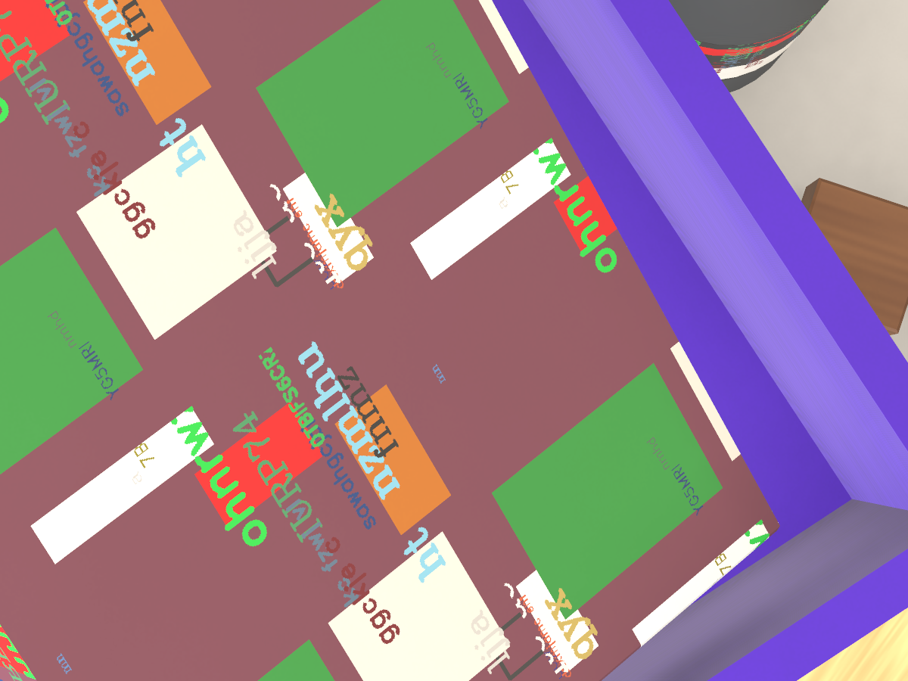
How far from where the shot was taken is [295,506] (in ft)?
1.979

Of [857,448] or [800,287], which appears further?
[857,448]

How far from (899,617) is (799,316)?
760 millimetres

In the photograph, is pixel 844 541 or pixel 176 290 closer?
pixel 176 290

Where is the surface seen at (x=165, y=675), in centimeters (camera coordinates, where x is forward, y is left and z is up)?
(59.0, 5.8, -6.7)

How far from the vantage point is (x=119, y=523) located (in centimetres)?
58.4

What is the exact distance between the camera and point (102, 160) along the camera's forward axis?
0.580 metres

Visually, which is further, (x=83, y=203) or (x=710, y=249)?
(x=710, y=249)

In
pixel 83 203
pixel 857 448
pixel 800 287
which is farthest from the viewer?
pixel 857 448

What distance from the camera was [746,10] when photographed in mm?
664

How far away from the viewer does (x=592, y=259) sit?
63.7cm

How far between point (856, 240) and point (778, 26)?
118mm

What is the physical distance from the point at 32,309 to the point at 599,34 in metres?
0.182

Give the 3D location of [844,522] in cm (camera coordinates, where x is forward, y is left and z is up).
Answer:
(76.3, -10.1, -4.7)

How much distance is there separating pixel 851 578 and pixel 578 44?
0.565 feet

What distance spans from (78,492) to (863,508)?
0.856 feet

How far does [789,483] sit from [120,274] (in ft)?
0.914

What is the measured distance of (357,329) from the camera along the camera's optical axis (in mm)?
609

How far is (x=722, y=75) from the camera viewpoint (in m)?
0.758

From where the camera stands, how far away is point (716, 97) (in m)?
0.642

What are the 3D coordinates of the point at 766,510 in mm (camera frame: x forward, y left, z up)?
(661, -70, -38)

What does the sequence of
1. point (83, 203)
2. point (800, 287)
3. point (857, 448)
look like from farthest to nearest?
point (857, 448) > point (800, 287) > point (83, 203)

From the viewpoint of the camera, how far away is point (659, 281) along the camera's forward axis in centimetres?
80.8
